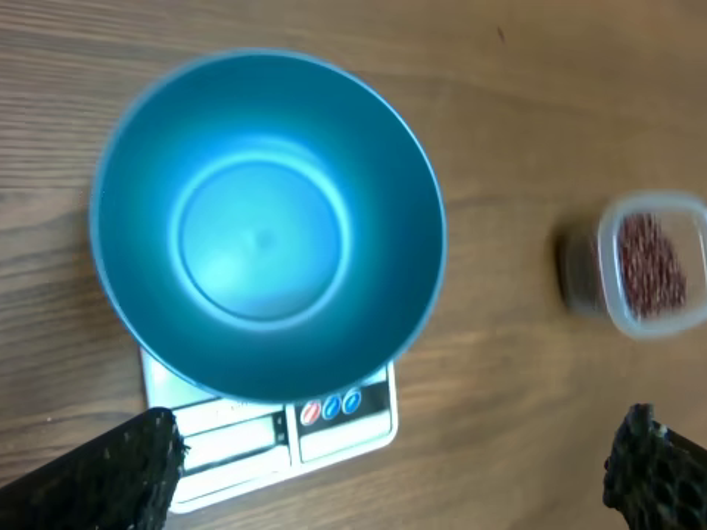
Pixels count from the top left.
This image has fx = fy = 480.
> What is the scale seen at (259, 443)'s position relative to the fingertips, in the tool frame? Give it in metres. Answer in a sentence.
In the end effector's own frame, reaching the scale seen at (259, 443) takes a move of 0.087 m left, 0.151 m down and 0.141 m forward.
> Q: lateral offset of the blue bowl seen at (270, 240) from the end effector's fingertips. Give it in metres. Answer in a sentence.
To be in line with the blue bowl seen at (270, 240), the fingertips should slide 0.078 m left.
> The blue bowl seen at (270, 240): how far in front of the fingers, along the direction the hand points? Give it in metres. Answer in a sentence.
Looking down the gripper's axis, the fingertips are behind the blue bowl seen at (270, 240) by 0.187 m.
